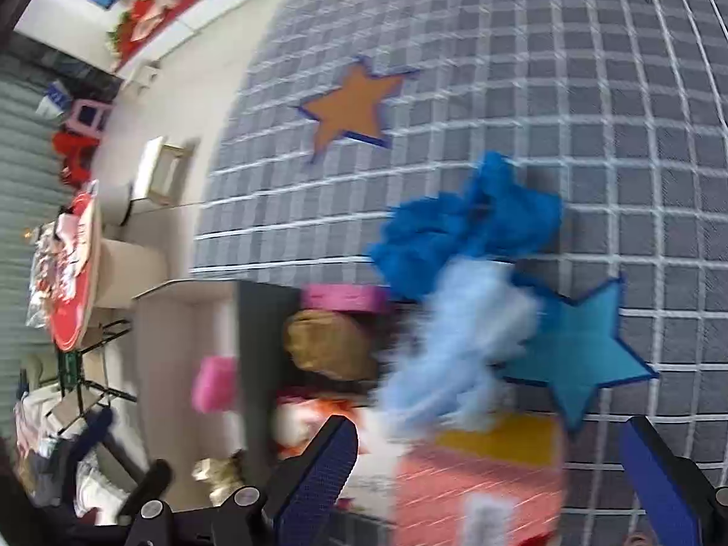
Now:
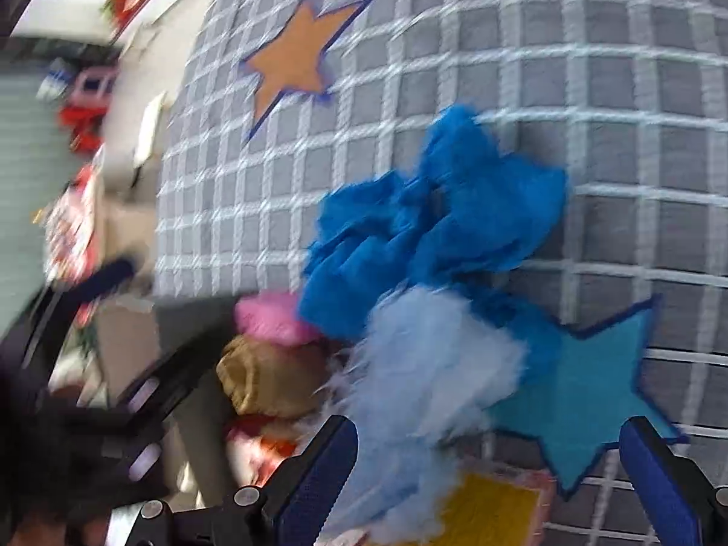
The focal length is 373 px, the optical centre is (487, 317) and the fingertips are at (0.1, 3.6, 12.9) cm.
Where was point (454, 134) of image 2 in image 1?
[494, 168]
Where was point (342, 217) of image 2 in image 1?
[412, 221]
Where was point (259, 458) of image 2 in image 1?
[312, 416]
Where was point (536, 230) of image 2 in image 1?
[544, 230]
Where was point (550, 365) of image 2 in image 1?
[553, 326]
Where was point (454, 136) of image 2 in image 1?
[494, 169]
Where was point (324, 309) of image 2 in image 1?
[402, 277]
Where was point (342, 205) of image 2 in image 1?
[408, 213]
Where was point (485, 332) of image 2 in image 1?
[516, 296]
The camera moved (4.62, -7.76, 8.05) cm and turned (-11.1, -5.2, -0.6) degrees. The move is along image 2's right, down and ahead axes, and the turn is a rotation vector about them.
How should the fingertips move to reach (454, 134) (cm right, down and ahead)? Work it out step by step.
Match in image 1: (494, 168)
Lens distortion: noticeable, but triangulation still works here
Without the rotation = (494, 168) rotated by (11.1, 5.2, 0.6) degrees = (533, 75)
Disparity in x = 533 − 454 = 79 px
Pixels from centre = 533 − 487 = 46 px
Depth = (focal length × move right − pixels from centre × move ahead) / disparity = (373 × 4.62 − 46 × 8.05) / 79 = (1723.26 − 370.3) / 79 = 1352.96 / 79 = 17.1 cm
Right of the camera ≈ -1.7 cm
Down from the camera ≈ -9.2 cm
Offset = (right, down, depth) − fingertips = (-1.7, -9.2, 17.1) − (0.1, 3.6, 12.9) = (-1.8, -12.8, 4.2) cm
Between the fingers? no
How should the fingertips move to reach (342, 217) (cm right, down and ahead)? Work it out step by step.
Match in image 1: (412, 221)
Lens distortion: small
Without the rotation = (412, 221) rotated by (11.1, 5.2, 0.6) degrees = (444, 140)
Disparity in x = 444 − 342 = 102 px
Pixels from centre = 444 − 487 = -43 px
Depth = (focal length × move right − pixels from centre × move ahead) / disparity = (373 × 4.62 − (-43) × 8.05) / 102 = (1723.26 − (-346.15)) / 102 = 2069.41 / 102 = 20.3 cm
Right of the camera ≈ -8.6 cm
Down from the camera ≈ -5.9 cm
Offset = (right, down, depth) − fingertips = (-8.6, -5.9, 20.3) − (0.1, 3.6, 12.9) = (-8.7, -9.5, 7.4) cm
Between the fingers? no
